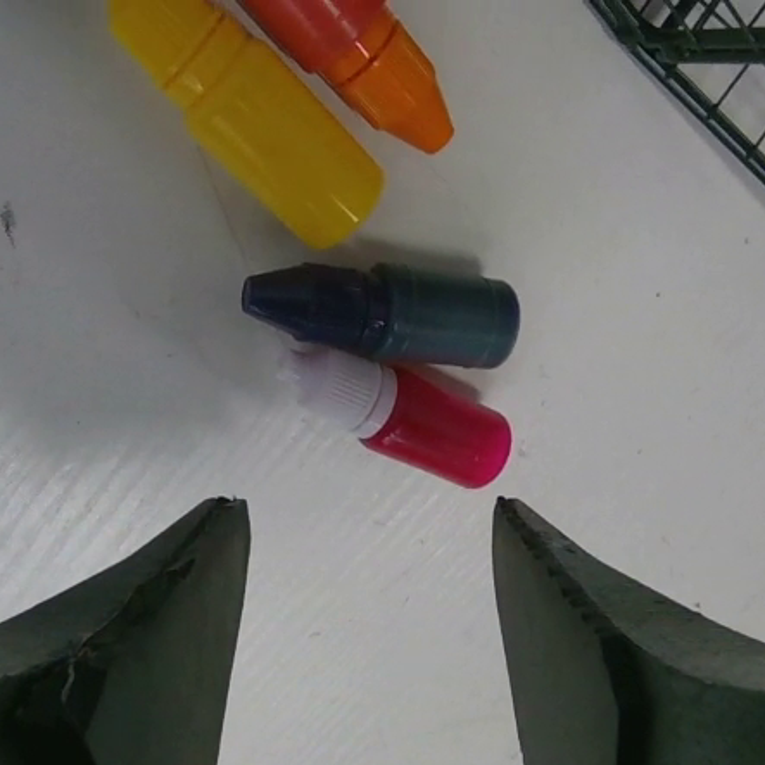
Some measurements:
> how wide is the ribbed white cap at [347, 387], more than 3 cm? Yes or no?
no
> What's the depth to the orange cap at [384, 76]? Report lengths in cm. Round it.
13
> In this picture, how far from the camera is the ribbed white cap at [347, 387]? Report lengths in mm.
158
